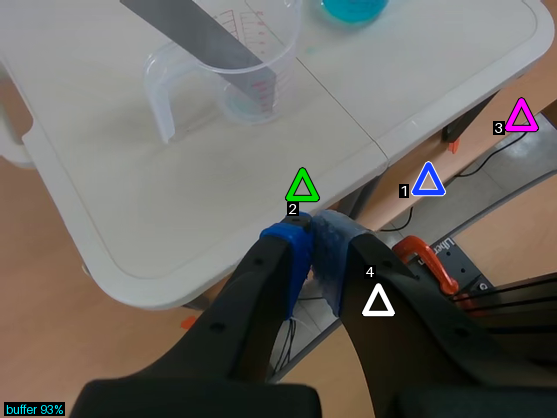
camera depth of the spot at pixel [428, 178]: 55.6 cm
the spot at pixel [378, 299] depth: 8.6 cm
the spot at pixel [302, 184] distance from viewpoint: 31.4 cm
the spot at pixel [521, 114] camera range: 59.4 cm
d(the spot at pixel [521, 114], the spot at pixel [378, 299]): 67.4 cm
